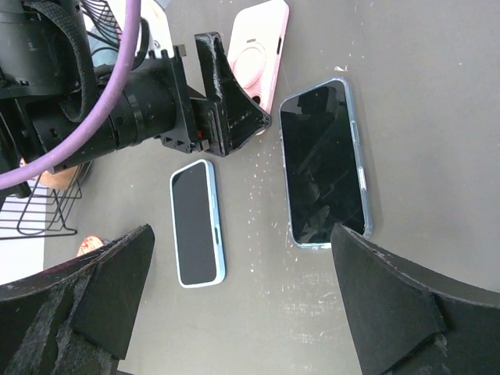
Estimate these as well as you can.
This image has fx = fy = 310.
In the direction the gripper is pointing, how far off is the pink phone case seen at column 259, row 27?
=> Around 0.281 m
Should the end effector go left or right so it's aligned with the pink phone case?
=> Right
